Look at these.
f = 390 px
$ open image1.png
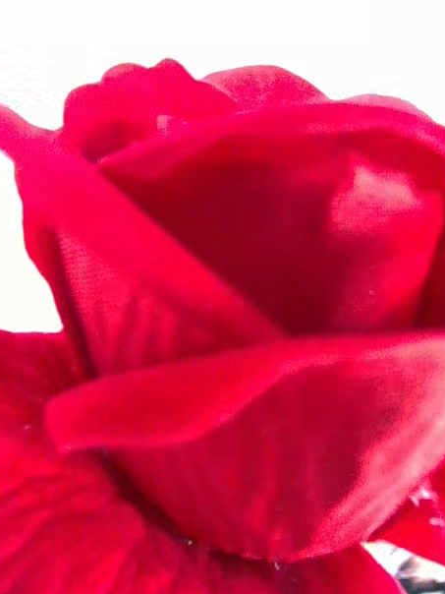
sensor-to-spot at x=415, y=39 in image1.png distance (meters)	0.28
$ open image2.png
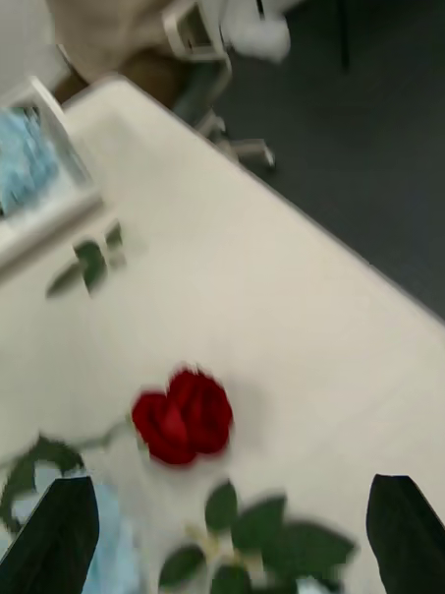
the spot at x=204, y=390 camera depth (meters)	0.35
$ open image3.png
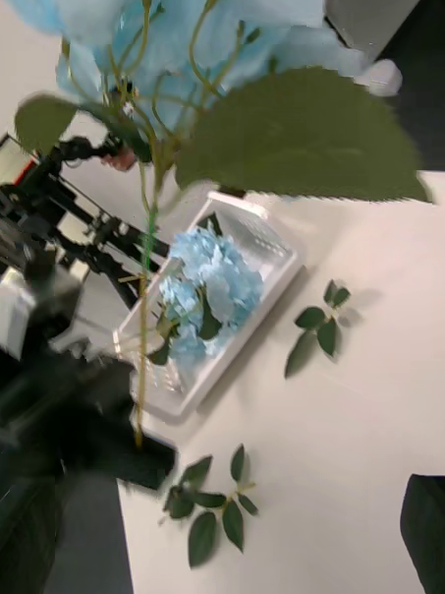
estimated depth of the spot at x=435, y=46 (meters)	1.93
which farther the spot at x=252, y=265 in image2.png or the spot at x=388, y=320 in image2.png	spot at x=252, y=265 in image2.png
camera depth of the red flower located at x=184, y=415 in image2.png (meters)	0.33
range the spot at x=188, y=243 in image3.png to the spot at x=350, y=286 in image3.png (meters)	0.31
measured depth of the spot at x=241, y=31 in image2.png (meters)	2.12
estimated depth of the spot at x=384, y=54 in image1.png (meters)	0.26
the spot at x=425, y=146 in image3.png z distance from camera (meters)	1.64
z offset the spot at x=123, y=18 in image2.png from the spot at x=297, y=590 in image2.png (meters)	0.85
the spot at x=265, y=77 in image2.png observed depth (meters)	2.02
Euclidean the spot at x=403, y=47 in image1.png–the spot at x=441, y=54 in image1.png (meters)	0.05
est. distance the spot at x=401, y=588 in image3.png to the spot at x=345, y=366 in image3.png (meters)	0.22
